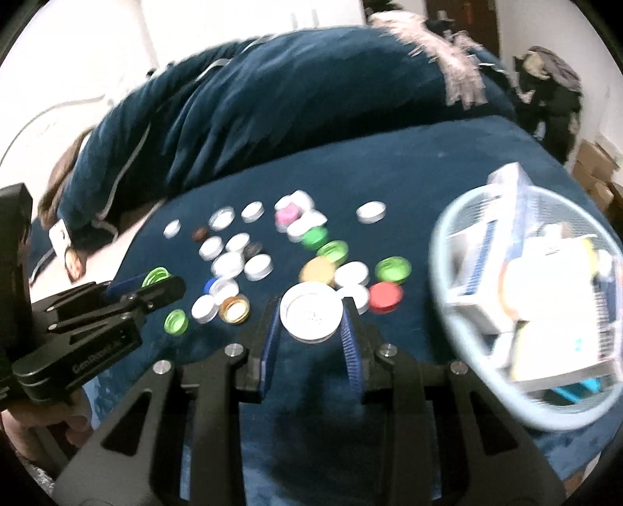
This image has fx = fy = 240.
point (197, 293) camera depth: 28.5 cm.
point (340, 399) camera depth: 16.5 cm.
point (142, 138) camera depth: 39.0 cm.
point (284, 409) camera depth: 16.9 cm.
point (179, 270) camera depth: 32.5 cm.
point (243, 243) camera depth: 31.8 cm.
